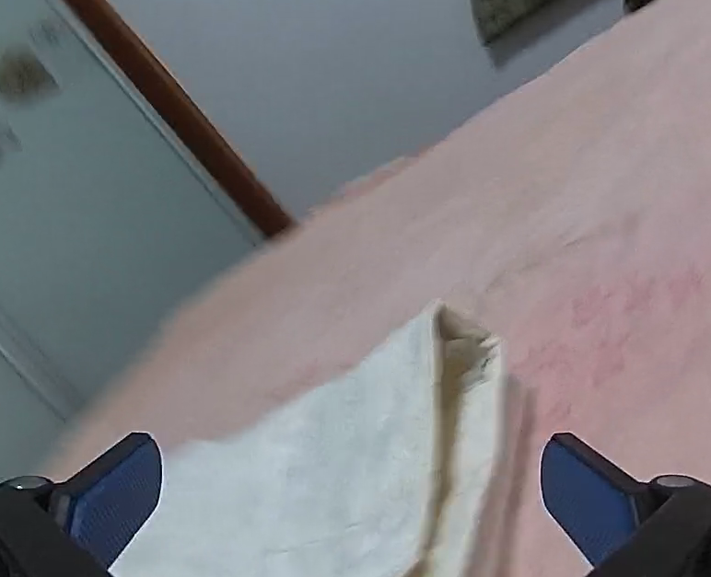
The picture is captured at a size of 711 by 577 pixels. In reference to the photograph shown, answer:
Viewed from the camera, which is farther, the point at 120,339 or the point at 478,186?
the point at 120,339

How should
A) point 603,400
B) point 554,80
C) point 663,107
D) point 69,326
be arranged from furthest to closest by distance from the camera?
point 69,326 → point 554,80 → point 663,107 → point 603,400

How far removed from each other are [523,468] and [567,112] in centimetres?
38.9

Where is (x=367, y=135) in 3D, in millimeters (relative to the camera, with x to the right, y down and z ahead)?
(31, -381, 1690)

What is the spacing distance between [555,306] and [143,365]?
648 millimetres

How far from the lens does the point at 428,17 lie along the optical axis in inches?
57.92

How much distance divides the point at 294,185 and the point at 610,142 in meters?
1.451

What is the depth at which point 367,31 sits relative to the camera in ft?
5.047

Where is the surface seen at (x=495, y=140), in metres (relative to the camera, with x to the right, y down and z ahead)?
(0.131, -0.138, 0.623)

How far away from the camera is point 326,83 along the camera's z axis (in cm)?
164.8

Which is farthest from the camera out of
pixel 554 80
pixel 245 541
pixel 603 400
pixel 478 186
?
pixel 554 80

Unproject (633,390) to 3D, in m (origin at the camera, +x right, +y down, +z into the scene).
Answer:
(0.104, 0.038, 0.242)

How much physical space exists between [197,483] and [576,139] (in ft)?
1.175

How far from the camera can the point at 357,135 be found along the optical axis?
5.580 feet

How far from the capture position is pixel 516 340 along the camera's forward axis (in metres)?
0.331

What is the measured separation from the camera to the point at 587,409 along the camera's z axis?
0.254 meters

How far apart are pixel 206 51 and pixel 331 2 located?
377 mm

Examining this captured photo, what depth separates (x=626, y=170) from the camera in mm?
391

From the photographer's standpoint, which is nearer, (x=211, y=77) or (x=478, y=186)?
(x=478, y=186)

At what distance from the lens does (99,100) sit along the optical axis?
163.2cm

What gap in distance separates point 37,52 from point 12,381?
880 mm

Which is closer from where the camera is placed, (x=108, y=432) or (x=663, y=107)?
(x=663, y=107)

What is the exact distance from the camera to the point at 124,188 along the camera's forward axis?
157.2cm
